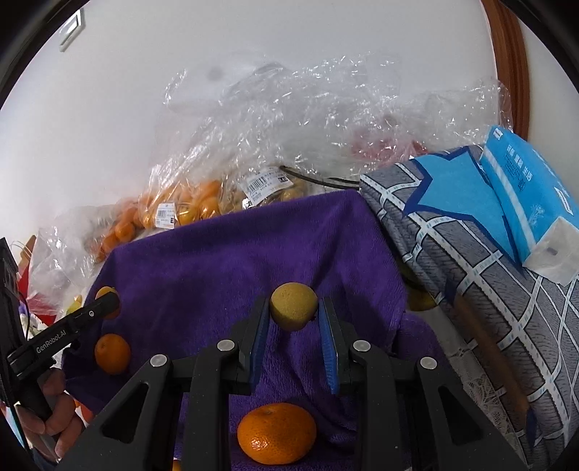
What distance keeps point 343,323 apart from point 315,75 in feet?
1.026

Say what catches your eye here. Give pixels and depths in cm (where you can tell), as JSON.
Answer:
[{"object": "blue tissue pack", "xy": [528, 196]}, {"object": "orange", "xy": [277, 433], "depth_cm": 7.6}, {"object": "yellowish-brown fruit", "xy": [294, 306], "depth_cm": 11.2}]

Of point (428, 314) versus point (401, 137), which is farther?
point (401, 137)

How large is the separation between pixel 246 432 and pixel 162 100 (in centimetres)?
42.7

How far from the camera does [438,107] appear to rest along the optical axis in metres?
0.248

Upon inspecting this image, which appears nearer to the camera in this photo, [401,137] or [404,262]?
[404,262]

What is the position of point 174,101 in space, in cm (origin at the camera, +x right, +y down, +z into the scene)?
(-19.4, -23.6, 26.7)

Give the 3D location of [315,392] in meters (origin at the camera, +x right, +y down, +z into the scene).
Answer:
(0.013, 0.087, 0.113)

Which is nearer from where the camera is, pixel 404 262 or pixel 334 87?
pixel 404 262

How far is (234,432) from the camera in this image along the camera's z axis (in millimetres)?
102

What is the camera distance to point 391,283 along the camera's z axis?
12.2 centimetres

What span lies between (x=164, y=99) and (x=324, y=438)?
45.3cm

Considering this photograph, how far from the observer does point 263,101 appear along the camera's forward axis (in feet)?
0.864

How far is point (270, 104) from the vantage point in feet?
0.861

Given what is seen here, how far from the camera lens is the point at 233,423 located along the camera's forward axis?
4.21 inches

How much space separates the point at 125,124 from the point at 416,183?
463 mm

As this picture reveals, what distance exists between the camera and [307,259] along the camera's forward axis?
7.13 inches

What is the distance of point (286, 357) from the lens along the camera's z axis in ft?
0.438
